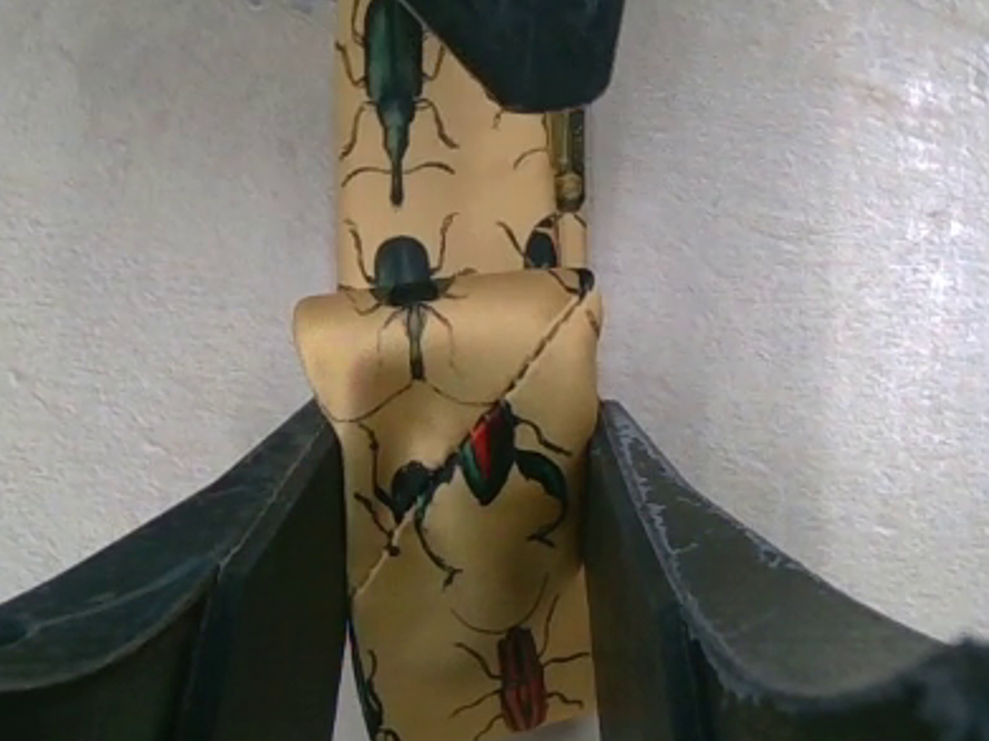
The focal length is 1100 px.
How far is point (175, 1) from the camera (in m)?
0.182
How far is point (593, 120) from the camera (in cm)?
17.8
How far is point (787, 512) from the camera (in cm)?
16.7
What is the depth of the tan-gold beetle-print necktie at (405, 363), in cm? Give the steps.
Physical span ~ 3.3 cm
Opposite edges: (303, 361), (594, 367)
Apparent span = sqrt((594 - 303)**2 + (367 - 361)**2) = 291 px
Distance = focal length * physical span / apparent span = 1100 * 3.3 / 291 = 12.5 cm
